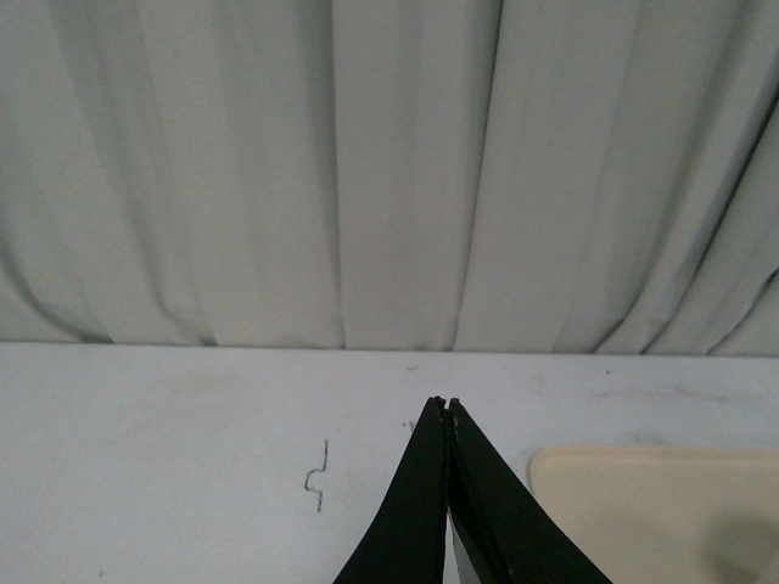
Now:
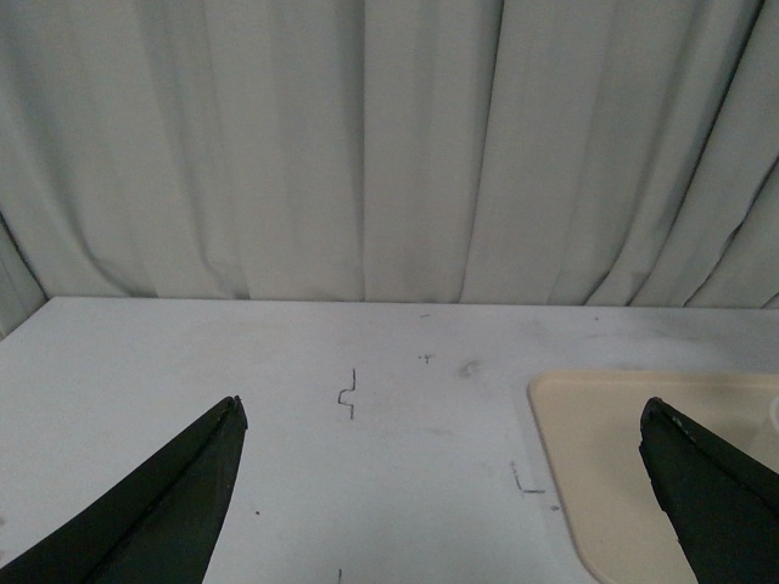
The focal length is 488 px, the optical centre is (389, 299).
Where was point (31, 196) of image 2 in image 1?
out of view
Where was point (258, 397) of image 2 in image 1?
[210, 480]
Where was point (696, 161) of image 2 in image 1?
[730, 198]
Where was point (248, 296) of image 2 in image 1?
[215, 342]
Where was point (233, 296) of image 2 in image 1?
[197, 342]
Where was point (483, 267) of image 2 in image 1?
[479, 314]
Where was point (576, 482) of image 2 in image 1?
out of view
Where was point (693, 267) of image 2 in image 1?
[721, 315]
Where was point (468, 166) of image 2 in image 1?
[459, 205]
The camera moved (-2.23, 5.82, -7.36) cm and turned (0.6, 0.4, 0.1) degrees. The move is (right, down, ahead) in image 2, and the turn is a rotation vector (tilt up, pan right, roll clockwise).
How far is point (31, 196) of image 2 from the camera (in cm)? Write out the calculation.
In image 1: out of view, so can't triangulate
Depth ≈ 51.7 cm
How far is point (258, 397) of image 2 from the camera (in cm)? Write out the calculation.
In image 1: (210, 480)
Lens distortion: small
Corrected for the turn = (210, 480) rotated by (-0.6, -0.4, -0.1) degrees = (206, 487)
Shift in y = 487 − 397 = 90 px
Pixels from centre = 487 − 299 = 188 px
Depth = (focal length × move down − pixels from centre × move ahead) / shift = (488 × 5.82 − 188 × (-7.36)) / 90 = (2840.16 − (-1383.68)) / 90 = 4223.84 / 90 = 46.9 cm
